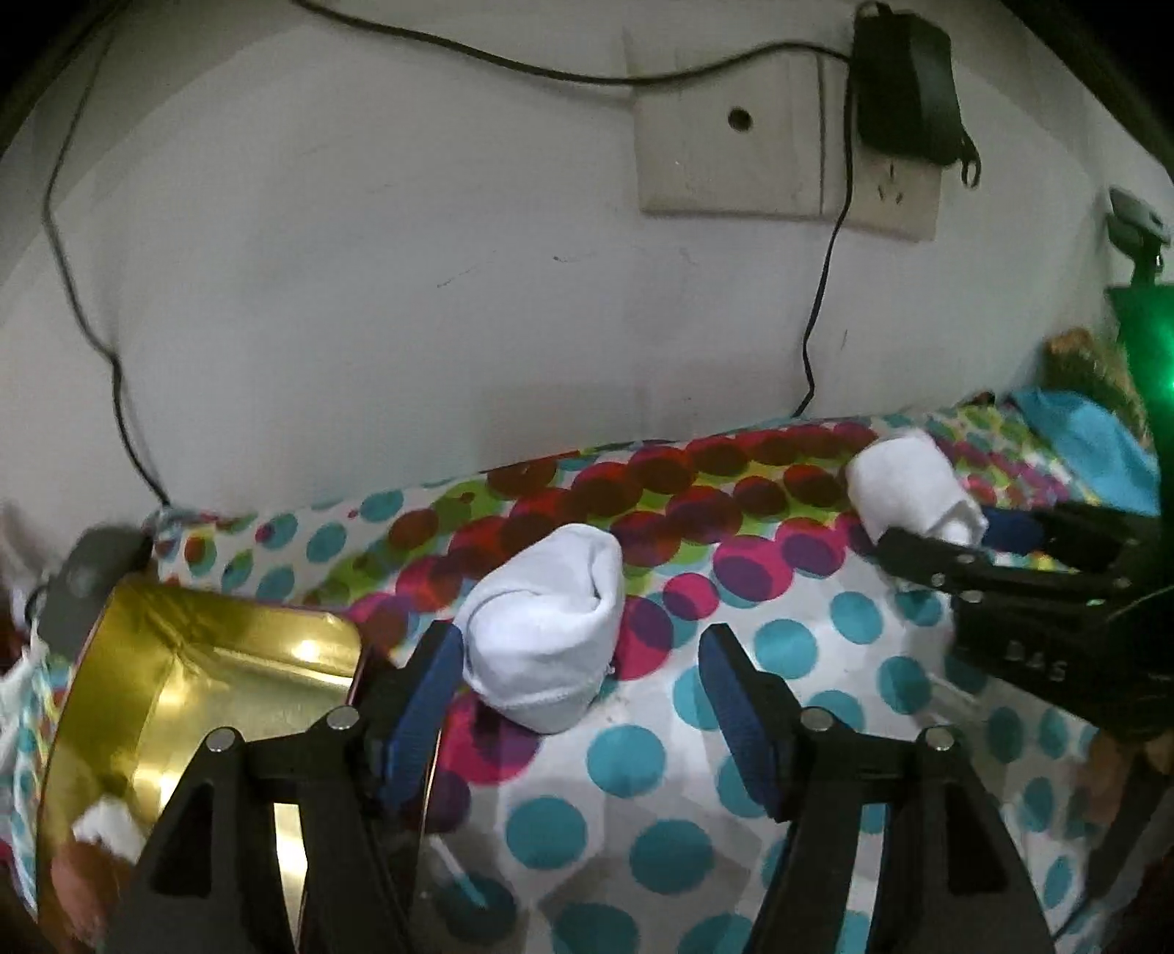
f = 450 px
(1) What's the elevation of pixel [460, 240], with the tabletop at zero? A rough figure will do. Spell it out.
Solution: eleven centimetres
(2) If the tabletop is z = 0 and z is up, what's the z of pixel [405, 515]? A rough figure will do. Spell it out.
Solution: zero centimetres
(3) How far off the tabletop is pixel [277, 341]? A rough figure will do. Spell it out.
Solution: nine centimetres
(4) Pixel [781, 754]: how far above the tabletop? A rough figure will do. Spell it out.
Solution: six centimetres
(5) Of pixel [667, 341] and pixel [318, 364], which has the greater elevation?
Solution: pixel [318, 364]
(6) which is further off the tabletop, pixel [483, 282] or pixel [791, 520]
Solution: pixel [483, 282]
